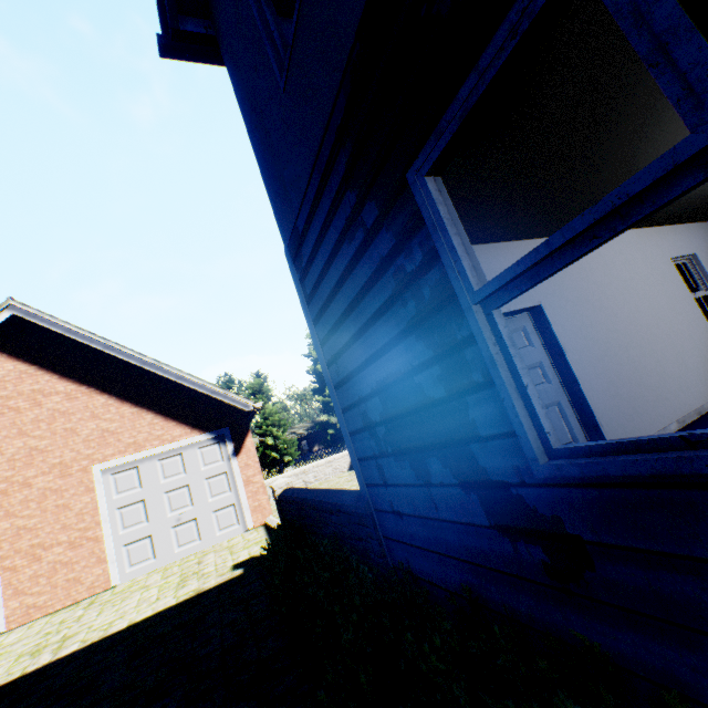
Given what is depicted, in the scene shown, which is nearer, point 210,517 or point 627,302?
point 627,302

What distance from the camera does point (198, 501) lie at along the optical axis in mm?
9992

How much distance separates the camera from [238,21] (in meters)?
3.70

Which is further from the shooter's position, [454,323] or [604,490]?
[454,323]

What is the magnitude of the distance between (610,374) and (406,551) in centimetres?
395

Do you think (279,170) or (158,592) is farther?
(158,592)

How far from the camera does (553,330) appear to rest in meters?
4.71

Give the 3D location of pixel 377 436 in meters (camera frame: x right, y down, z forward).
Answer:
(0.19, 0.66, 2.83)

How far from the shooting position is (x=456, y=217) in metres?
1.88

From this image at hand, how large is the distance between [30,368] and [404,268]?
464 inches

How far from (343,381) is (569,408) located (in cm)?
321

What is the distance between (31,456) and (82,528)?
88.4 inches

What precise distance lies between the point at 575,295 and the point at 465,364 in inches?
174

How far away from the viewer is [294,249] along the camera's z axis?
3619 mm

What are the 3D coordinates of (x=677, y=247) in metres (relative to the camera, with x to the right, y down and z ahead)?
(6.24, -2.06, 6.83)

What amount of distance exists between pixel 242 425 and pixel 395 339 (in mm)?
9765

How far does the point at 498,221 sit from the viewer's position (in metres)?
4.29

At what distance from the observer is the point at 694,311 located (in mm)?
6258

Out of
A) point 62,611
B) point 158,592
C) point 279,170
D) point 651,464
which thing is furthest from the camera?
point 62,611

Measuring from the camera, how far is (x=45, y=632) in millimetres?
7203

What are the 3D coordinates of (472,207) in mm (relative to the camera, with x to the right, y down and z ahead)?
(1262, -1556, 3758)

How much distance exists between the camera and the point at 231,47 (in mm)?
4070

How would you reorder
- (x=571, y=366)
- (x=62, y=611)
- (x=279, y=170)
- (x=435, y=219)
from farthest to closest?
(x=62, y=611) → (x=571, y=366) → (x=279, y=170) → (x=435, y=219)
